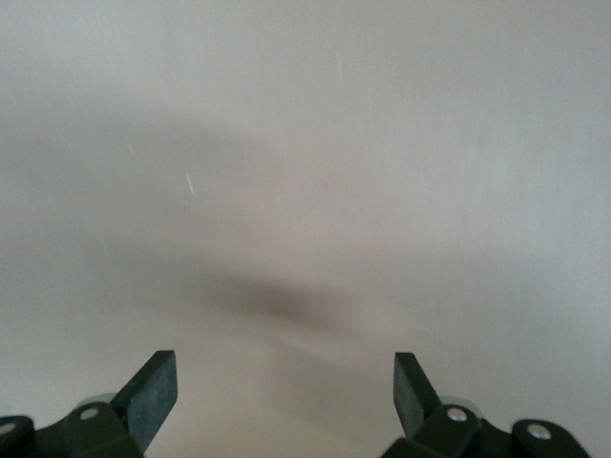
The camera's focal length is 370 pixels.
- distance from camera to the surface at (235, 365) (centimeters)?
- 21.2 cm
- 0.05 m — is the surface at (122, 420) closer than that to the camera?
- no
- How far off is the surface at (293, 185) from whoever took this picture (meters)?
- 0.191 m
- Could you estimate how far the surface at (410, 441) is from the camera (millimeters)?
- 87 mm
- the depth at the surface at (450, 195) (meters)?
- 0.192 m
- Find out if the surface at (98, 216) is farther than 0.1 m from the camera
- yes
